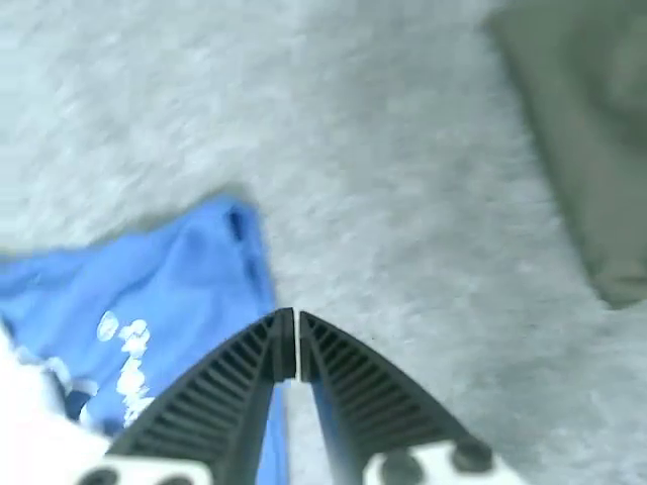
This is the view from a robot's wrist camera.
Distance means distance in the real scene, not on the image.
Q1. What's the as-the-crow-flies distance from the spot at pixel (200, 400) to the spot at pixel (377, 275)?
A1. 17.1 centimeters

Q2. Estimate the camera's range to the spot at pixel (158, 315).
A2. 25.5 centimeters

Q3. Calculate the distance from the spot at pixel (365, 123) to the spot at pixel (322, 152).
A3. 2.7 centimeters

